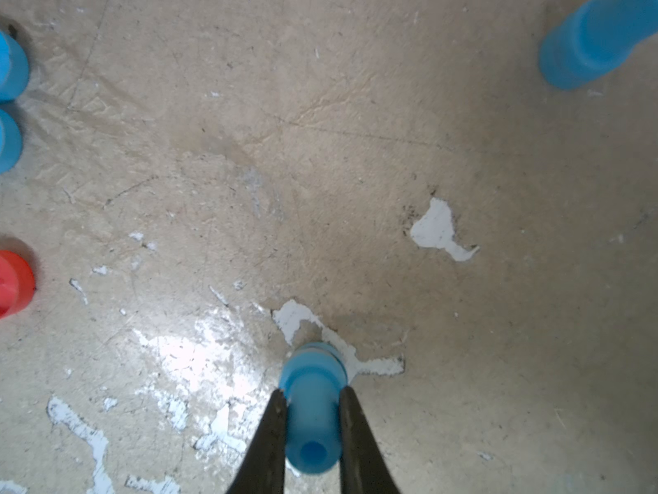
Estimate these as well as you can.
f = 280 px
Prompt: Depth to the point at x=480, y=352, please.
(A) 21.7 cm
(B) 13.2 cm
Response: B

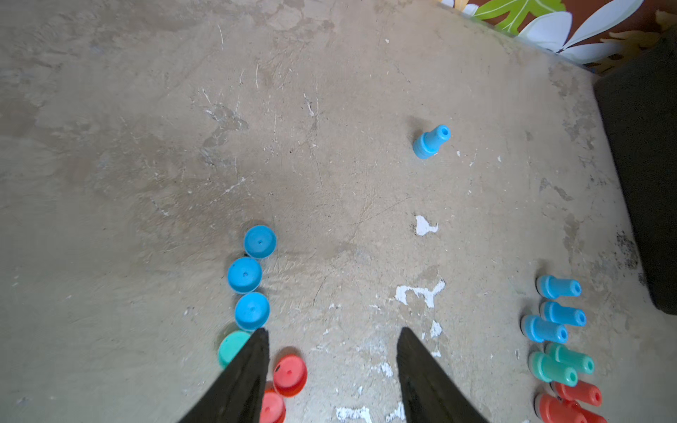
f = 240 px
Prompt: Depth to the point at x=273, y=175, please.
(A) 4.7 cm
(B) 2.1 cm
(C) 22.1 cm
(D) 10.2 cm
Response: C

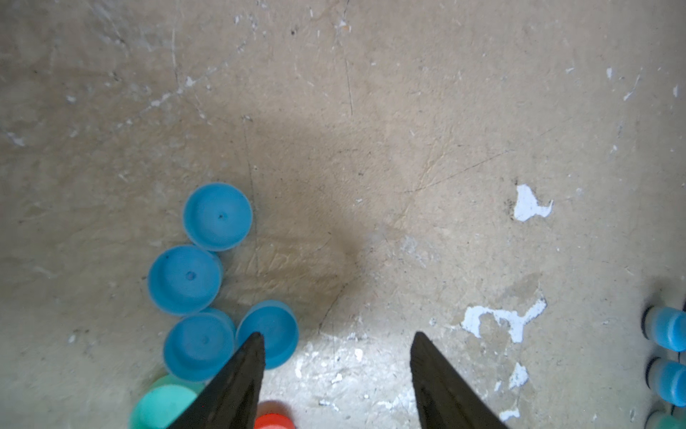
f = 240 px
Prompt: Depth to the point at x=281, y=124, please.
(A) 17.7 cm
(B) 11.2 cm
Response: B

